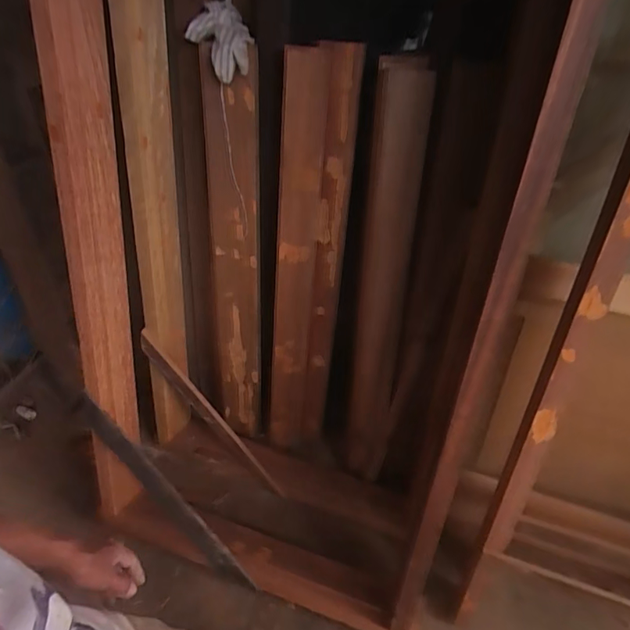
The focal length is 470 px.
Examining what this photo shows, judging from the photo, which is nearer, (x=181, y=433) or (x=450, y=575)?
(x=450, y=575)

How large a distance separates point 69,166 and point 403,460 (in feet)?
3.989

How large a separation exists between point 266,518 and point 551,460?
86.7 centimetres

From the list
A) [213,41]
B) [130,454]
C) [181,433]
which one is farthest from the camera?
[181,433]

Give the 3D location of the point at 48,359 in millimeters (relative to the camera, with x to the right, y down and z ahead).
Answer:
(-943, 159, 1675)

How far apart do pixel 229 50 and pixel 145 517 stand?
1201mm

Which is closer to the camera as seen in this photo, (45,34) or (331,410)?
(45,34)

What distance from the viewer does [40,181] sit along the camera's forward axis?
147.5cm

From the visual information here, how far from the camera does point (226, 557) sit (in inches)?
48.35

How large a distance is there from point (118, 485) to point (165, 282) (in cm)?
56.3

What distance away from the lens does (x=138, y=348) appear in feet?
4.413

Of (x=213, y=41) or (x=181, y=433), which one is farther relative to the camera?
(x=181, y=433)

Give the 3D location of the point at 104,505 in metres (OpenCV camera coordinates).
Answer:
(-0.590, 0.533, 1.324)

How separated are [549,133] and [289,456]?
4.133ft

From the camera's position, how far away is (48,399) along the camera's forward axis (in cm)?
171.5

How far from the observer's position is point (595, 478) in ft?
4.388

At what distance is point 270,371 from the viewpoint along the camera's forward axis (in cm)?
146.9

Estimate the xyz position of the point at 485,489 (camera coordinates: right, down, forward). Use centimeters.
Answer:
(48.4, 49.5, 133.9)

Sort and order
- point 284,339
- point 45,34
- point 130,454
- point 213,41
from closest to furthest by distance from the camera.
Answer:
point 45,34 < point 213,41 < point 130,454 < point 284,339

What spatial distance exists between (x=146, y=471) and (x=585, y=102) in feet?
4.519

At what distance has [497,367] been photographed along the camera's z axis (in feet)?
4.116

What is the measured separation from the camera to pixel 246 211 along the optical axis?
124.8 cm

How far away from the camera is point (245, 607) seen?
1.250 meters
